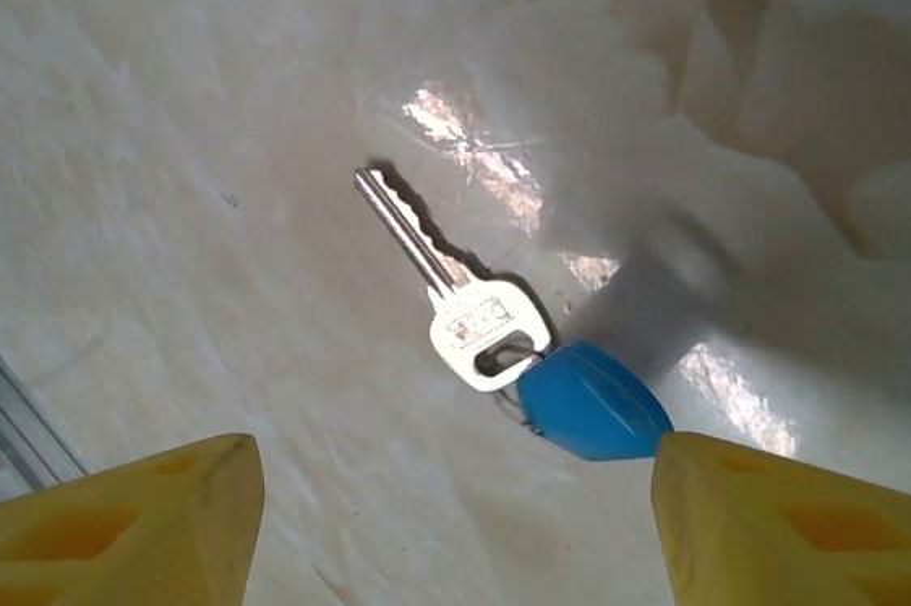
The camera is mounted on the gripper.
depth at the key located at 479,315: 13 centimeters.
